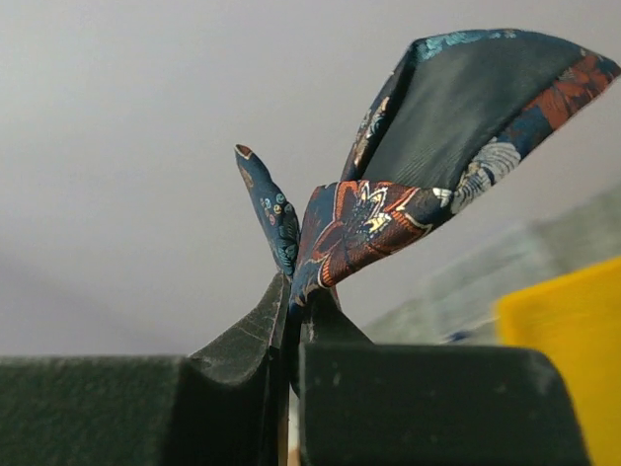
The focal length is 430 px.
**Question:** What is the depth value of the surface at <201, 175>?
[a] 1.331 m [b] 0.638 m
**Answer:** b

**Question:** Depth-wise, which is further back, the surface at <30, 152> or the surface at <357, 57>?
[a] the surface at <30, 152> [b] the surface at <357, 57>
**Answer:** a

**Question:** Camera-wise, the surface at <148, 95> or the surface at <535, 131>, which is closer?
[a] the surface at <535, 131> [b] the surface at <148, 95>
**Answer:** a

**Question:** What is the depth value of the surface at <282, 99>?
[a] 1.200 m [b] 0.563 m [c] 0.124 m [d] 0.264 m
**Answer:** b

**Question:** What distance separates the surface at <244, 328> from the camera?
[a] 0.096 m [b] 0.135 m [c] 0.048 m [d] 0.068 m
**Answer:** a

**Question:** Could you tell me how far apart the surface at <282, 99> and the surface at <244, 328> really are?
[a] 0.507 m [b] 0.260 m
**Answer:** a

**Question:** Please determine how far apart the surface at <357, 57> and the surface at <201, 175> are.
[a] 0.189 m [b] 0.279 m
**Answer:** b

